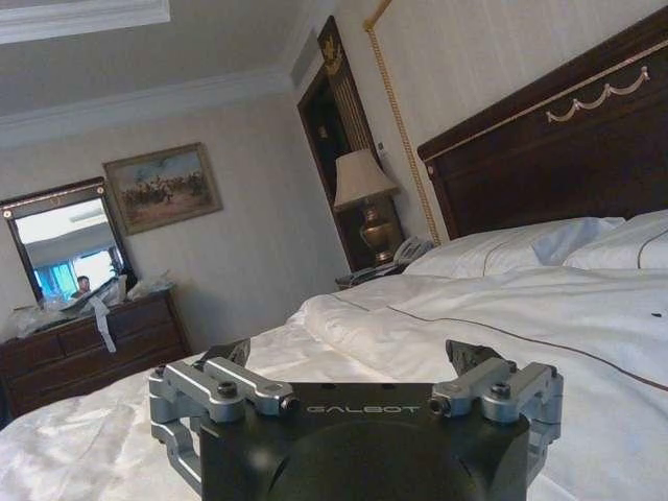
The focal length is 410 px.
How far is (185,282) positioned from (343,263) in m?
1.462

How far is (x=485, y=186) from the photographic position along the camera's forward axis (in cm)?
186.7

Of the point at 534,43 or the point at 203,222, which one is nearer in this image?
the point at 534,43

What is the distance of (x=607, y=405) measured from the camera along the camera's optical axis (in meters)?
0.441

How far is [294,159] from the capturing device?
3870 millimetres

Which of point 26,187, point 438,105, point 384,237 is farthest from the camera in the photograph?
point 26,187

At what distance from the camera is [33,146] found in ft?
10.466

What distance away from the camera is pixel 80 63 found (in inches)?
108.06

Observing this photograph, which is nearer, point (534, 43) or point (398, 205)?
point (534, 43)

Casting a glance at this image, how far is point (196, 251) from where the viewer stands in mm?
3547

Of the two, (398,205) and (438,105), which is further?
(398,205)

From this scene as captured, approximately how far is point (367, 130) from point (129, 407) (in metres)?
2.229

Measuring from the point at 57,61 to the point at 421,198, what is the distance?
2.507 meters

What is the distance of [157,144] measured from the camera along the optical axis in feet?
11.420

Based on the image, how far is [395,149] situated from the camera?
2572 millimetres

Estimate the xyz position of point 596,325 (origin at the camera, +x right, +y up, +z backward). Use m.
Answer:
(0.378, -0.099, -0.573)

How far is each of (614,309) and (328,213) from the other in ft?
11.224

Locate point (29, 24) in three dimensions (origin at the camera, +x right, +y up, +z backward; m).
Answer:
(-1.724, 1.329, -2.335)

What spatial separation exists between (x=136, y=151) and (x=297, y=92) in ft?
4.982

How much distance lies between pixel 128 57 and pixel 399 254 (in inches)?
92.85

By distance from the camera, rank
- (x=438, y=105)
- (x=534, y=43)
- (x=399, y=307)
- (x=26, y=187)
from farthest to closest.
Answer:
(x=26, y=187)
(x=438, y=105)
(x=534, y=43)
(x=399, y=307)

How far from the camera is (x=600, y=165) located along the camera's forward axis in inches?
52.97

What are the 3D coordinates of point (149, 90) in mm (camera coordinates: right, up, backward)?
(-1525, 1401, -3450)
